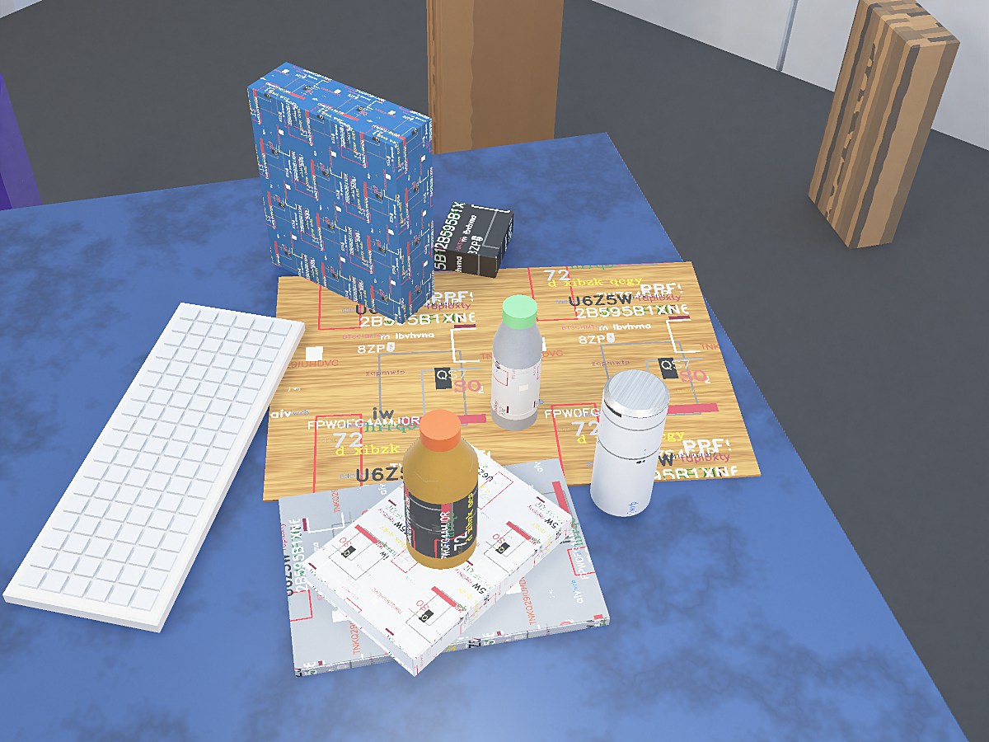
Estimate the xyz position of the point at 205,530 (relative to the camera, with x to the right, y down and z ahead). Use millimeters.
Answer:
(-242, 134, 957)

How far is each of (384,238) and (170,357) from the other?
0.23 m

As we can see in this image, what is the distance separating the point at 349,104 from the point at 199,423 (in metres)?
0.32

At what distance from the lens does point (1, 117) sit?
2.11m

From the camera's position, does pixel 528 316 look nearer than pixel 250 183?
Yes

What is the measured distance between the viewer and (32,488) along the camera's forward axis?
3.275ft

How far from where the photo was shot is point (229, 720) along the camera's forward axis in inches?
33.37

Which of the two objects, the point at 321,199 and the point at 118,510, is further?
the point at 321,199

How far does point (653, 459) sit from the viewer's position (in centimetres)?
94.2

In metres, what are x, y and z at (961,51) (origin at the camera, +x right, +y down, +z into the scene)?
(1.208, -0.826, 2.956)

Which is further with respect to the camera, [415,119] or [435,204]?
[435,204]

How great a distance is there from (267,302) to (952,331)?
1.85m

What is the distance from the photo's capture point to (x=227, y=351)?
1097 mm

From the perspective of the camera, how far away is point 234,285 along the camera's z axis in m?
1.20

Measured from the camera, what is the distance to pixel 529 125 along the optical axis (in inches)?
107.26

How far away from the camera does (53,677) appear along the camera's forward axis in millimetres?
869

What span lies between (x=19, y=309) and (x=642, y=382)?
65.3 centimetres
